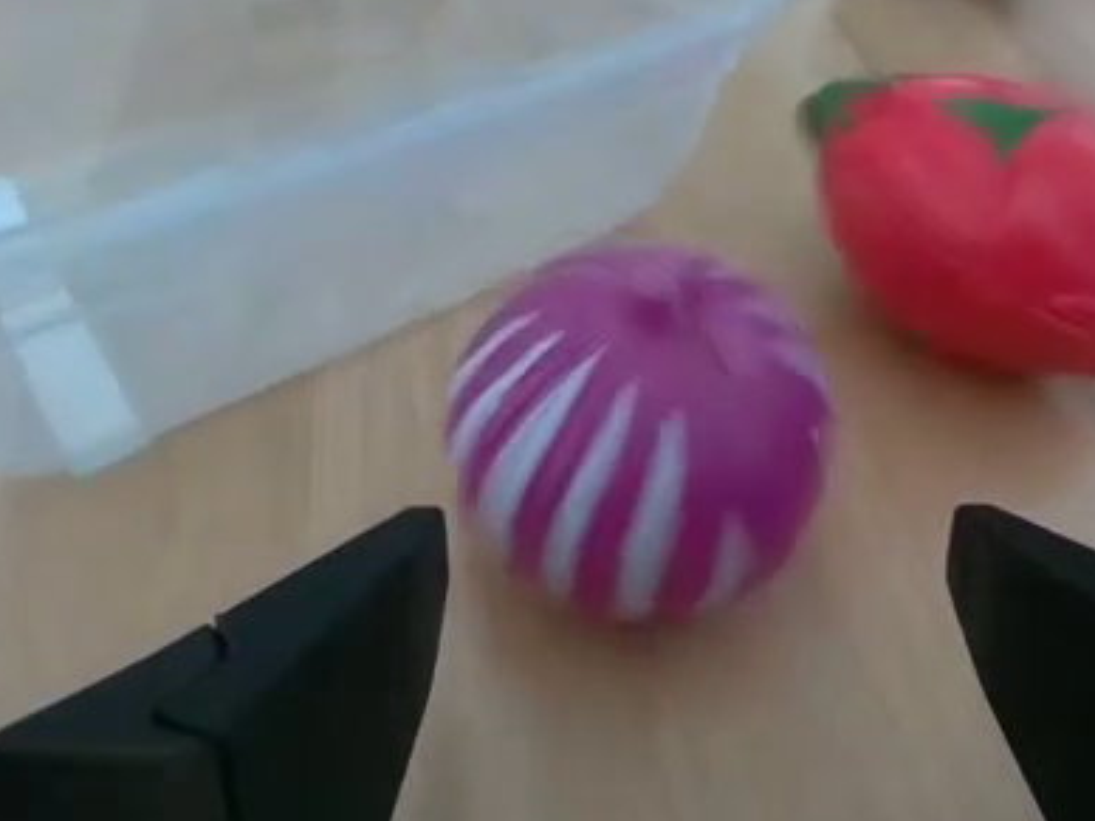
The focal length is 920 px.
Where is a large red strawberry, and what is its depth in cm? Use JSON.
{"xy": [1008, 215], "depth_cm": 14.3}
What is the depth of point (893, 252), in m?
0.155
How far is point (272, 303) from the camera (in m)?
0.139
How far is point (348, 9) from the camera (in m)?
0.250
